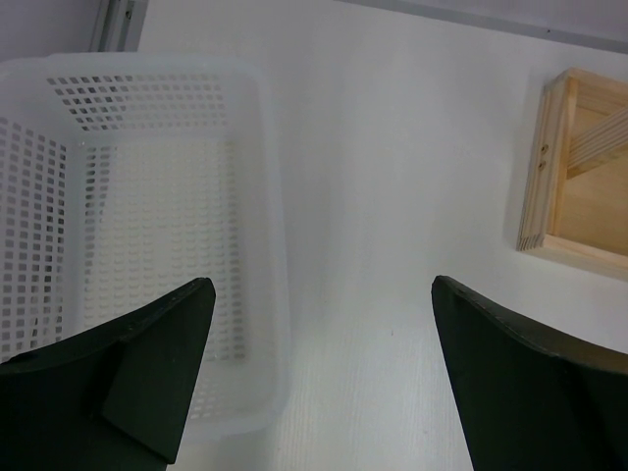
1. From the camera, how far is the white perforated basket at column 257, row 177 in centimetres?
38cm
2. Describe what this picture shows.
Two dark gripper fingers reach over a pale surface, with an empty white container on the left and part of another open container on the right.
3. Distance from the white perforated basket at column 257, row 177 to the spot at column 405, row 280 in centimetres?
22cm
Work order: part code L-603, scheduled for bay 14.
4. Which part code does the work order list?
L-603
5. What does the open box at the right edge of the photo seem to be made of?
It seems to be made of light-coloured wood.
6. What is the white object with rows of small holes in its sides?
It is an empty basket that looks like plastic.
